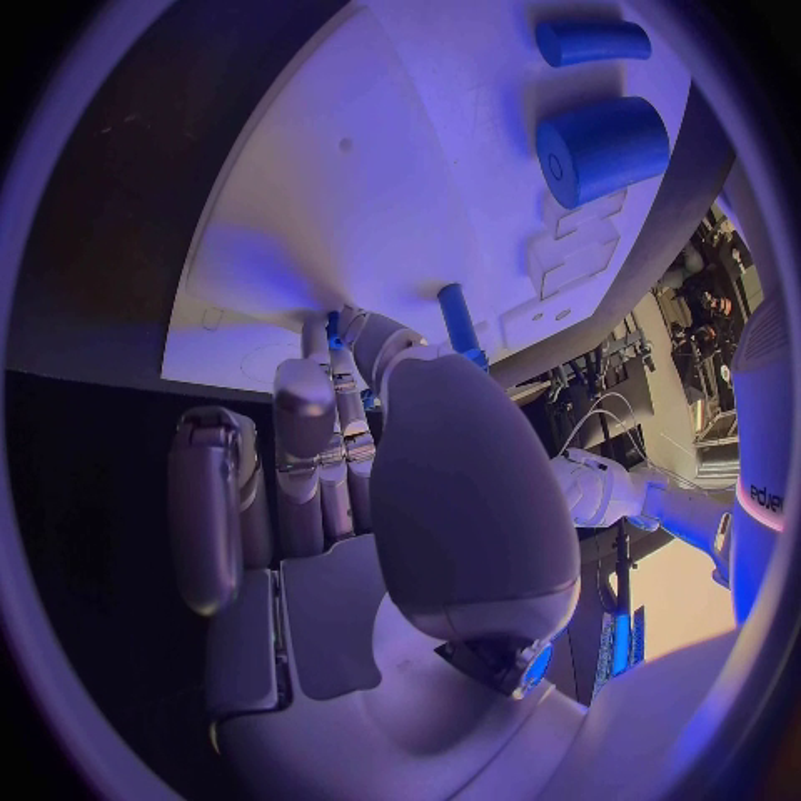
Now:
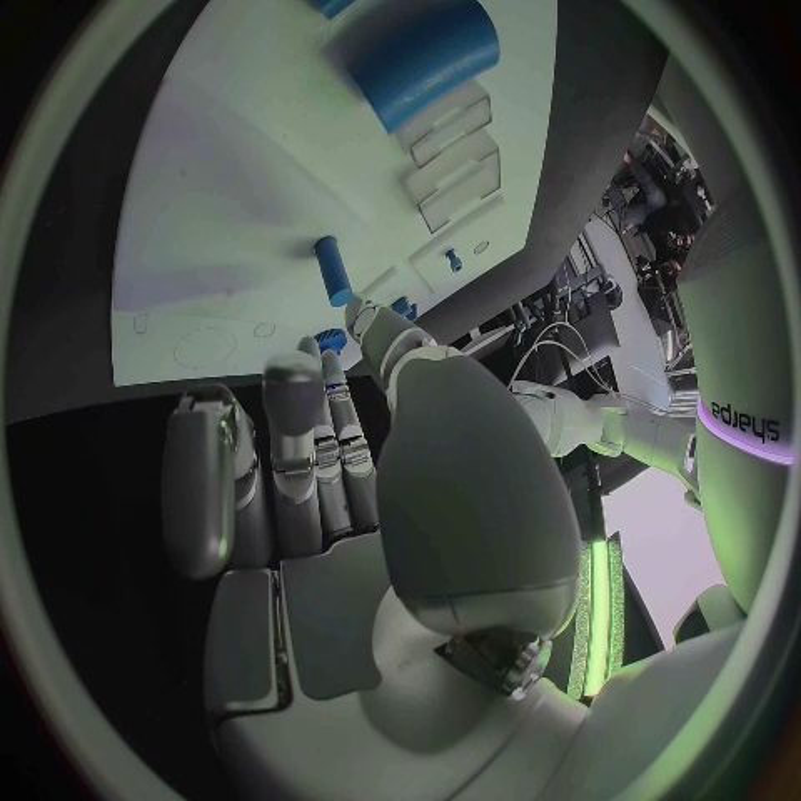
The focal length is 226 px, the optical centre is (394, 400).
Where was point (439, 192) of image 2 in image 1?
[563, 266]
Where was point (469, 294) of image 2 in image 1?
[532, 353]
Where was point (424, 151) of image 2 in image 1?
[566, 225]
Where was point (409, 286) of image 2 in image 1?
[491, 341]
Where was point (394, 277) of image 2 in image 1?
[484, 332]
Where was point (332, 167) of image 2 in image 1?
[483, 213]
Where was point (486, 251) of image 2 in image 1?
[565, 318]
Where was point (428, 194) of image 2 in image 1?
[555, 265]
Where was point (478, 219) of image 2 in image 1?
[570, 290]
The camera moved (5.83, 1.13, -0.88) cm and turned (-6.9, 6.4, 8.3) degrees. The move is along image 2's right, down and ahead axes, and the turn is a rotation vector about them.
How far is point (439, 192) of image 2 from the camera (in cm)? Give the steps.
Match in image 1: (563, 266)
Lens distortion: too large to triangulate
Depth ~ 12.9 cm
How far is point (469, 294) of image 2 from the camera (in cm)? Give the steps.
Match in image 1: (532, 353)
Lens distortion: too large to triangulate
Depth ~ 40.0 cm
